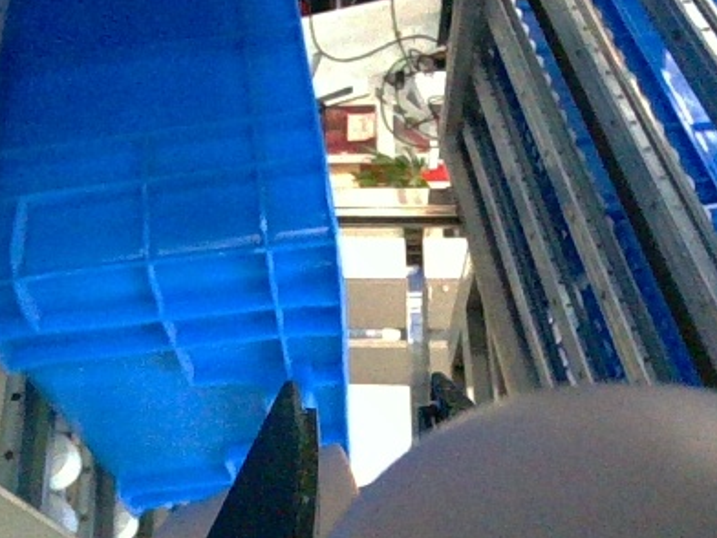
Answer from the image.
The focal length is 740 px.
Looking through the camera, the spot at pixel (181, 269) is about thirty centimetres away.
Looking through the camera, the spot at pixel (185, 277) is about thirty centimetres away.
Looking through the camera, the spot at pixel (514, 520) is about six centimetres away.
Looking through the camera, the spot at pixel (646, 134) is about eighty-one centimetres away.
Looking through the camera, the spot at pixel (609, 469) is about six centimetres away.
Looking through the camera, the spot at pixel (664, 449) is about six centimetres away.
